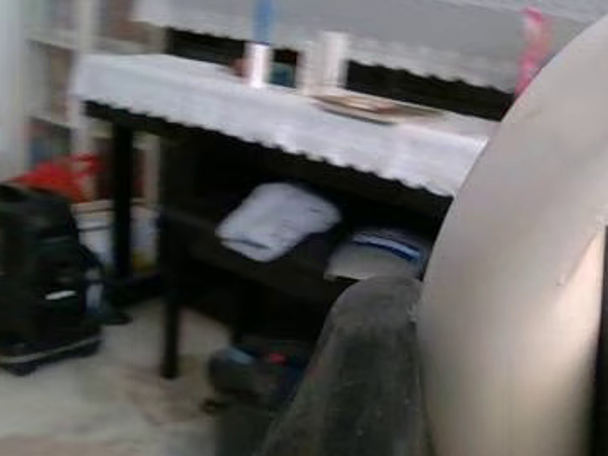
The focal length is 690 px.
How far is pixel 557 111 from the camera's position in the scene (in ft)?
0.217

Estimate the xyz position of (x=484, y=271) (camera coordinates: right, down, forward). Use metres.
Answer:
(0.018, 0.004, 0.067)

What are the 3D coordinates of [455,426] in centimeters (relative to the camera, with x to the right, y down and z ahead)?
(1.7, 2.2, 7.3)

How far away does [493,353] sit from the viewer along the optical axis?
0.068 meters

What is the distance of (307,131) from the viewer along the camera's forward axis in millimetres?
1330

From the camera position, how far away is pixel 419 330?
7.5 centimetres

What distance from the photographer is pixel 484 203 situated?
69mm

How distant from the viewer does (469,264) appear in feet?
0.224

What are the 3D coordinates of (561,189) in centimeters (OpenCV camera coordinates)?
(2.5, -0.4, 6.3)

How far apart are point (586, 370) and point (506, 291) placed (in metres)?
0.014

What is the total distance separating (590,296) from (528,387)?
1.1cm

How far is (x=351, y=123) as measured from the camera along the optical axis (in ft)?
4.178

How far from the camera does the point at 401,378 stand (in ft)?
0.223

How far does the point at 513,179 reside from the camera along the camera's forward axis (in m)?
0.066
